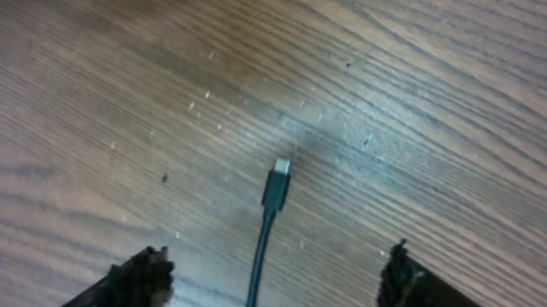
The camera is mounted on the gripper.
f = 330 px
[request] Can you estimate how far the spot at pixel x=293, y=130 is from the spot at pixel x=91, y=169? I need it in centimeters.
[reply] 12.0 cm.
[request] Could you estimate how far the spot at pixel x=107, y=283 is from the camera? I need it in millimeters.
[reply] 71 mm.
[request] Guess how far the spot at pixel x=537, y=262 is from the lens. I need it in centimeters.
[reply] 16.7 cm.
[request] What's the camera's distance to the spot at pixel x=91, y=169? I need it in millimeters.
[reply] 190 mm.
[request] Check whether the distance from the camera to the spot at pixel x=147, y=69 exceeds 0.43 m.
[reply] No.
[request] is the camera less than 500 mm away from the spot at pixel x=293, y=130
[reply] Yes.
